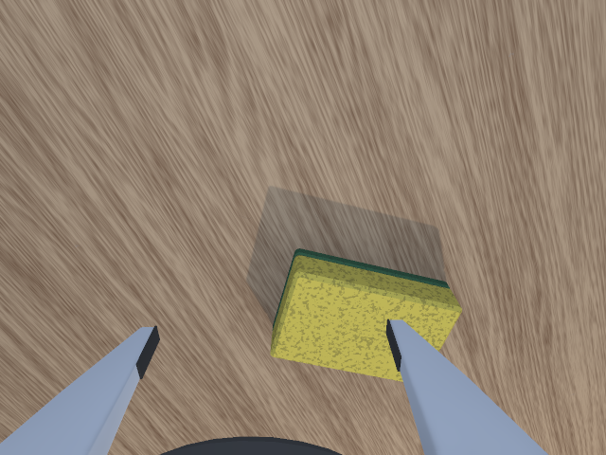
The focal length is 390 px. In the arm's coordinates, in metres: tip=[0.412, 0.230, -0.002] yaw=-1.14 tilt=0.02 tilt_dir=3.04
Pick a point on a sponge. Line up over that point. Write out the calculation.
Sponge: pixel (355, 313)
Spot straight below the gripper: (283, 213)
Error right in the image ~ 0.035 m
Error up in the image ~ -0.045 m
Image right, in the arm's axes = (cos(yaw), sin(yaw)) = (cos(-1.14), sin(-1.14)) = (0.418, -0.909)
Image up, in the arm's axes = (-sin(yaw), cos(yaw)) = (0.909, 0.418)
Move = error right * image right + error up * image up = 0.035 * (0.418, -0.909) + (-0.045) * (0.909, 0.418) = (-0.026, -0.051) m
Goal = tip + move = (0.412, 0.230) + (-0.026, -0.051) = (0.386, 0.179) m
Distance to move = sqrt((-0.026)**2 + (-0.051)**2) = 0.057 m
Already lined up (within 0.02 m)? 0.057 >= 0.02, so no
